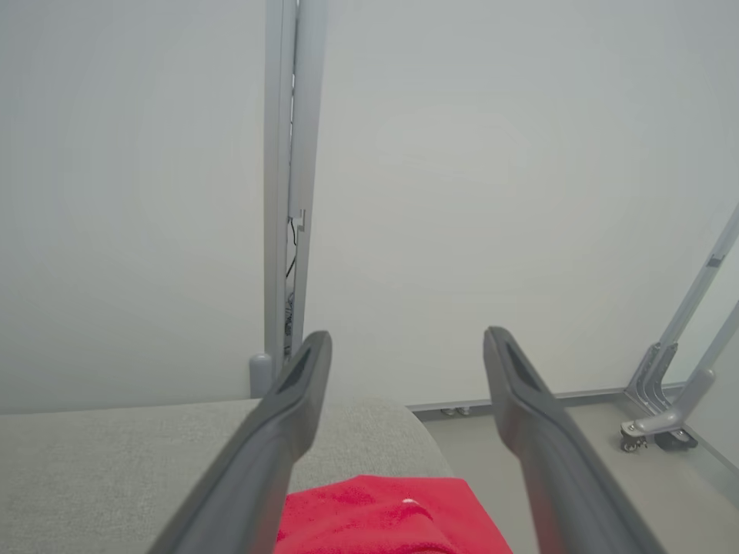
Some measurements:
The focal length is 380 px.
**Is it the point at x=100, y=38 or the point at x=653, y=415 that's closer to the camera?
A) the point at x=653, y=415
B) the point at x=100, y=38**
B

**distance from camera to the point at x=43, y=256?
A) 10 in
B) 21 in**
B

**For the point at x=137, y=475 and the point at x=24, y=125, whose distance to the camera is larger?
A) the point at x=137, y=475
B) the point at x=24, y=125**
B

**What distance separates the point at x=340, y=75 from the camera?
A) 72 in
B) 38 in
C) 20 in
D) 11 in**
C

